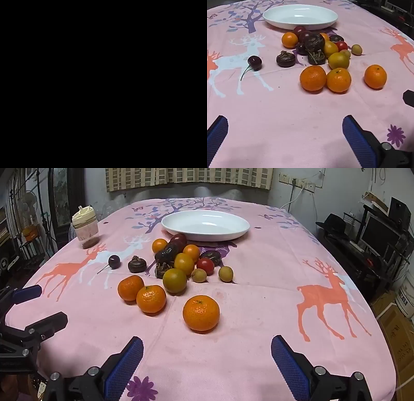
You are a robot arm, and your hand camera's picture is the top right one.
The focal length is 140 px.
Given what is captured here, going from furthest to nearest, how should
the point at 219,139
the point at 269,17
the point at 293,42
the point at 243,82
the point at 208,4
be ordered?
1. the point at 208,4
2. the point at 269,17
3. the point at 293,42
4. the point at 243,82
5. the point at 219,139

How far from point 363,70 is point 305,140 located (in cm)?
18.9

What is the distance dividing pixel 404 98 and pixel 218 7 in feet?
3.011

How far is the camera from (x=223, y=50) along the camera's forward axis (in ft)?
0.981

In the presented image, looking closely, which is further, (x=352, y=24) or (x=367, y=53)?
(x=352, y=24)

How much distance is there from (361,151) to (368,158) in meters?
0.010

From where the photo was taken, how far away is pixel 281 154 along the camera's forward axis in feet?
0.491

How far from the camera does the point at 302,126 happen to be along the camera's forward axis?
0.593 ft

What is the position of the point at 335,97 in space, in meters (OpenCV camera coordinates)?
(0.040, 0.021, 0.223)

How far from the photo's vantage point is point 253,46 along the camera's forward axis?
32.0 cm

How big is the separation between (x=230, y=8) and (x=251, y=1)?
0.147 m

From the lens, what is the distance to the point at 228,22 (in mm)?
434

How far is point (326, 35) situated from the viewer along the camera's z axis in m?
0.318

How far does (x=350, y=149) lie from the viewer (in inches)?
6.28

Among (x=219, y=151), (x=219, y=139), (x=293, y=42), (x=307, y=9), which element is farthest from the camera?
(x=307, y=9)

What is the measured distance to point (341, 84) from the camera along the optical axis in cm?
21.6

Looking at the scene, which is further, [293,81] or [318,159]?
[293,81]

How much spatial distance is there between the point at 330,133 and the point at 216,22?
58.3 centimetres

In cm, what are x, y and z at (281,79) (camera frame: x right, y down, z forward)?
(-5.1, -0.9, 24.3)

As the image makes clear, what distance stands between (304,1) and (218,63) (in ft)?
1.971

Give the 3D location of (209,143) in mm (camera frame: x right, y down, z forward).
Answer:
(-63, 40, 67)

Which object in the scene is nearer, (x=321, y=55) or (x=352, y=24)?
(x=321, y=55)

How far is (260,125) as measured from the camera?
0.575 feet
